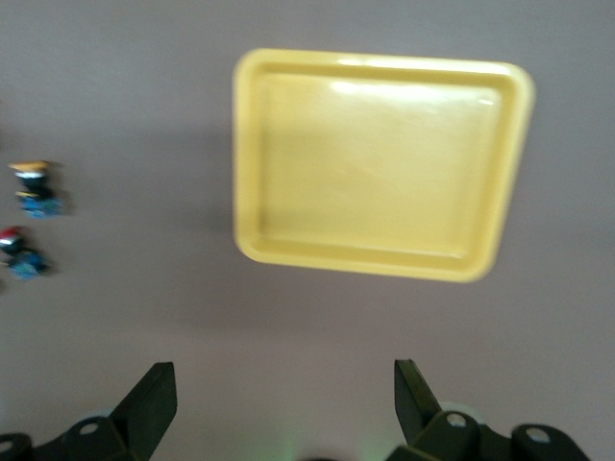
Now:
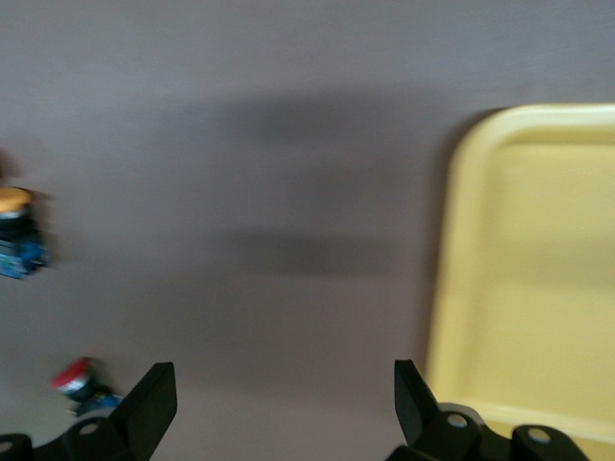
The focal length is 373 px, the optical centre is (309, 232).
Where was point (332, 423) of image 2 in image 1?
[189, 256]
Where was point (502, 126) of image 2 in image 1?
[253, 59]
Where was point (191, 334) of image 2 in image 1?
[97, 200]
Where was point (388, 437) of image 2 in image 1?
[224, 262]
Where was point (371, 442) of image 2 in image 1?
[214, 267]
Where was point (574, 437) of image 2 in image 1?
[319, 246]
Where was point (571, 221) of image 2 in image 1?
[301, 116]
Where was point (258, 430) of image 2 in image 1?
[143, 270]
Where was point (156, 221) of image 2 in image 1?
[73, 118]
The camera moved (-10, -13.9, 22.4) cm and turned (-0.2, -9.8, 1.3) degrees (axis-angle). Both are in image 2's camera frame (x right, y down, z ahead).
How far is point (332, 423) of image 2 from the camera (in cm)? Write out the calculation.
In image 1: (189, 256)
Lens distortion: small
Corrected for the turn = (189, 256) rotated by (0.2, 9.8, -1.3) degrees = (257, 256)
Shift in y = 256 - 423 = -167 px
Pixels from centre = 256 - 232 = 24 px
Depth = (focal length * move down - pixels from centre * move ahead) / shift = (373 * (-13.9) - 24 * 22.4) / (-167) = (-5184.7 - 537.6) / (-167) = -5722.3 / (-167) = 34.3 cm
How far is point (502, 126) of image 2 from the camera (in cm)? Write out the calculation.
In image 1: (253, 59)
Lens distortion: small
Corrected for the turn = (253, 59) rotated by (0.2, 9.8, -1.3) degrees = (313, 60)
Shift in x = 313 - 502 = -189 px
Pixels from centre = 313 - 309 = 4 px
Depth = (focal length * move right - pixels from centre * move ahead) / shift = (373 * (-10) - 4 * 22.4) / (-189) = (-3730 - 89.6) / (-189) = -3819.6 / (-189) = 20.2 cm
